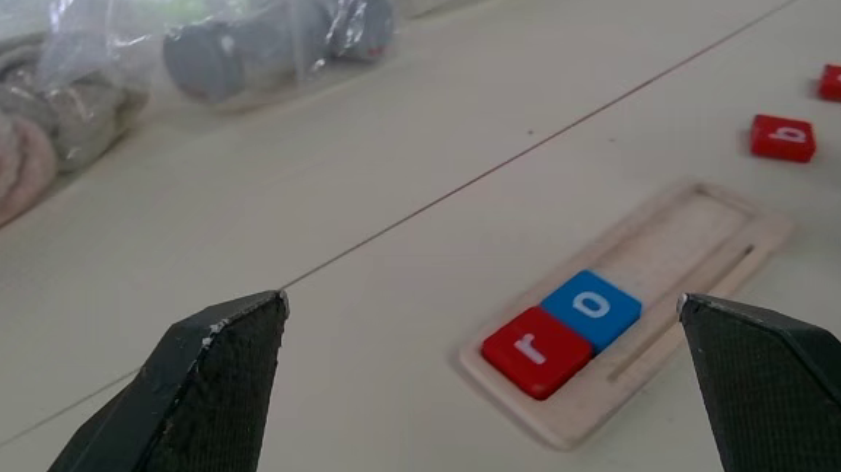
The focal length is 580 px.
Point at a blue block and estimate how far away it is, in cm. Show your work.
Location: (588, 303)
Endpoints: (566, 284), (623, 331)
Size in pixels = √((623 − 566)² + (331 − 284)²) = 74 px
True size ≈ 2.9 cm
Distance from the camera = focal length × true size / size in pixels = 580 × 2.9 / 74 = 22.7 cm
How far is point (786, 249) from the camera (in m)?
0.246
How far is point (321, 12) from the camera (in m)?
0.370
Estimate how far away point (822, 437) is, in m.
0.066
